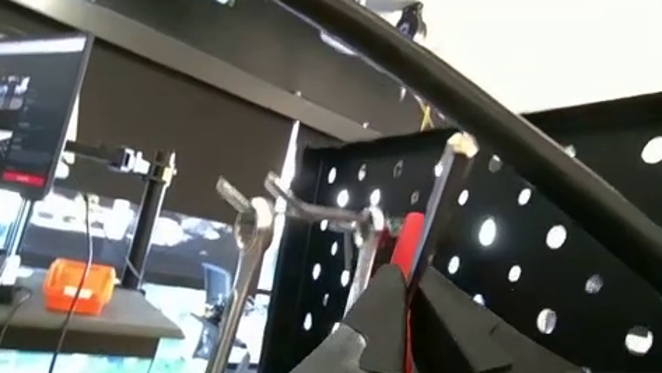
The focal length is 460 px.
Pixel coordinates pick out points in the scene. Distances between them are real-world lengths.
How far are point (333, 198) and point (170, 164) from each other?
119.4 cm
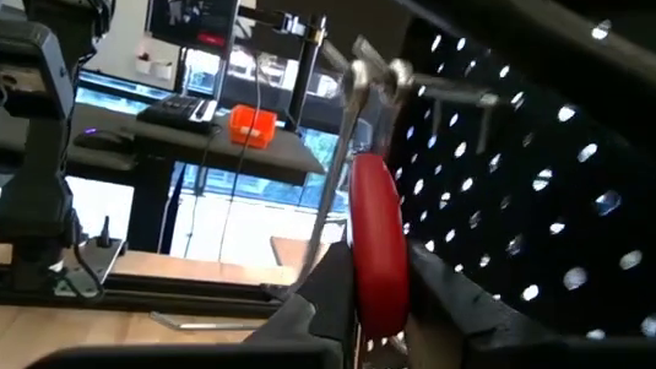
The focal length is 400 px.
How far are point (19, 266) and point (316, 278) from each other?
61.1 cm
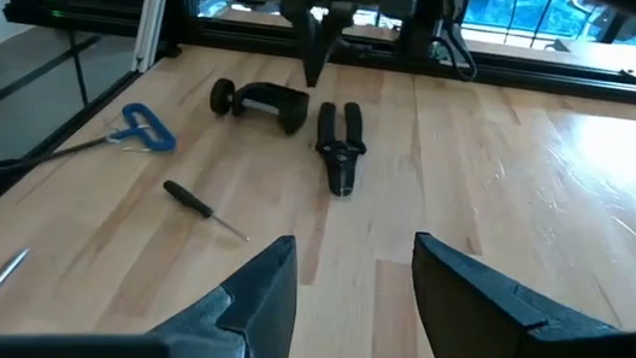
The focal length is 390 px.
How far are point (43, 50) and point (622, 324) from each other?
291.1 cm
